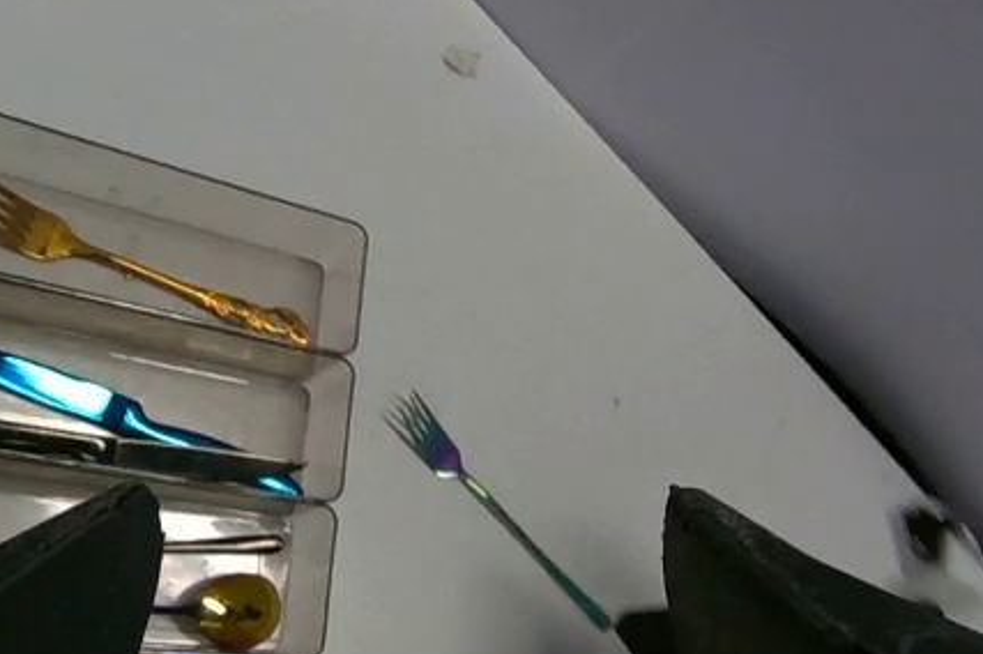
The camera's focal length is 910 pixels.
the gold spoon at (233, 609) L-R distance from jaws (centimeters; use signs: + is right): -10.5
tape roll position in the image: Not visible.
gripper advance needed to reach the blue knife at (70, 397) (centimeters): 21.4
